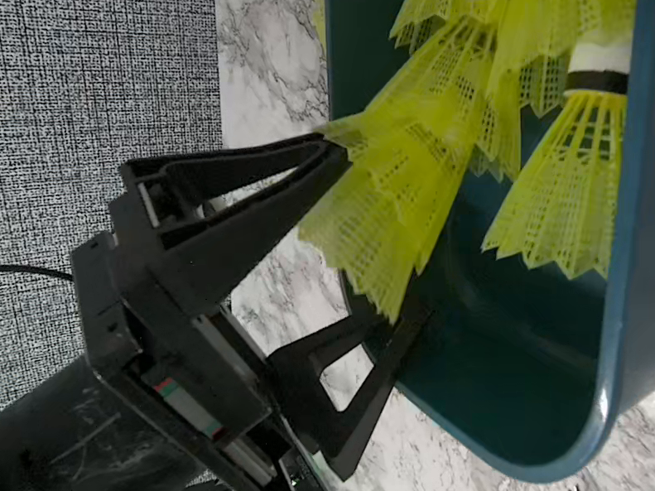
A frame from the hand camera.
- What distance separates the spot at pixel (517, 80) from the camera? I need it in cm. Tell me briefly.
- From the lens, the spot at pixel (517, 80) is about 18.2 centimetres away.
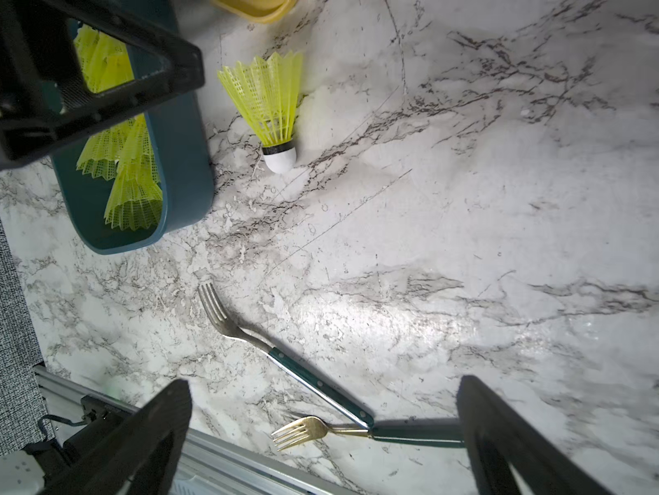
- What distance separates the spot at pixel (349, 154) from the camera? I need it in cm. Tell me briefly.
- From the lens, the spot at pixel (349, 154) is about 21.8 centimetres away.
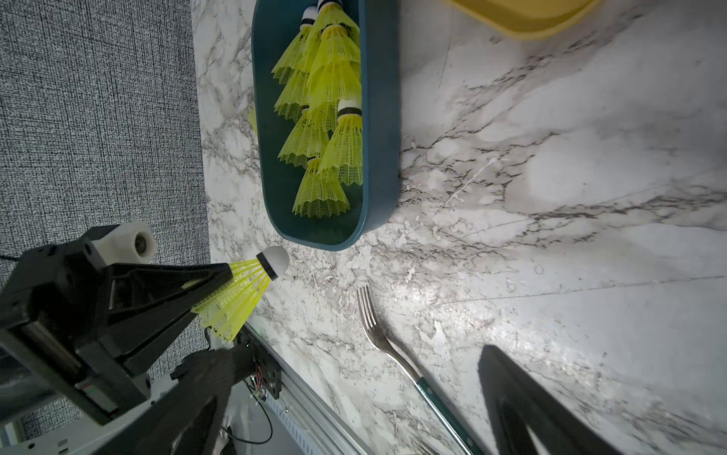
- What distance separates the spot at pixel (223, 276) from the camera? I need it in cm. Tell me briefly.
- From the lens, the spot at pixel (223, 276) is about 20.4 centimetres away.
